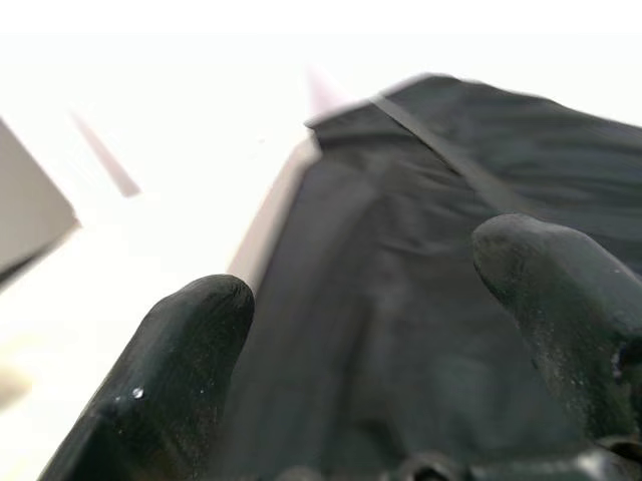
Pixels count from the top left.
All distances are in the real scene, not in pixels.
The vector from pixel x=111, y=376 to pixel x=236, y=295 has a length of 3.2 centimeters.
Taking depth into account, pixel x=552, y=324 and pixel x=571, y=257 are 1.2 centimeters apart.
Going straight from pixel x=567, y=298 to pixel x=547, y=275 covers 0.6 centimeters.
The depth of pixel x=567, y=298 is 6.8 centimeters.
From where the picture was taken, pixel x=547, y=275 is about 7.3 centimeters away.
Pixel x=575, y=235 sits 7.7 centimeters from the camera.
